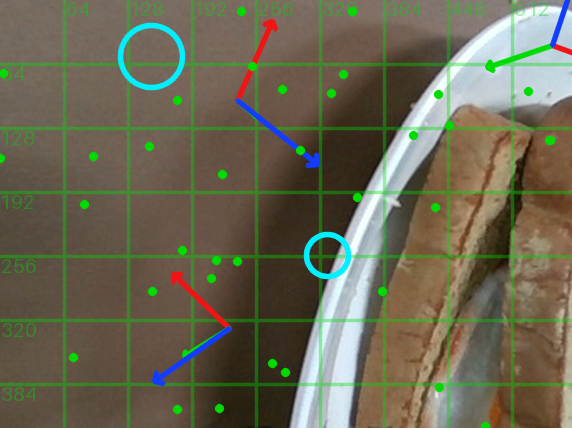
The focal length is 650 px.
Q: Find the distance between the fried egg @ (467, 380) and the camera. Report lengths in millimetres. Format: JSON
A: {"result_mm": 181}
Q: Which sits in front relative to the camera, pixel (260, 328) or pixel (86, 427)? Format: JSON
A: {"result": "pixel (86, 427)"}
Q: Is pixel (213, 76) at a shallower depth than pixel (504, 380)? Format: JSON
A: {"result": true}
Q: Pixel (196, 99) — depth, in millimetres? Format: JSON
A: {"result_mm": 134}
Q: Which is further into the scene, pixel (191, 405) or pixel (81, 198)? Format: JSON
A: {"result": "pixel (191, 405)"}
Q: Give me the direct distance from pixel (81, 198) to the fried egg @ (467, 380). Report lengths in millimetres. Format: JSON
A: {"result_mm": 119}
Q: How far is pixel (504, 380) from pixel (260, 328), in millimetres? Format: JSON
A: {"result_mm": 68}
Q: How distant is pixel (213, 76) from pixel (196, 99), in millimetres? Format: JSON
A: {"result_mm": 6}
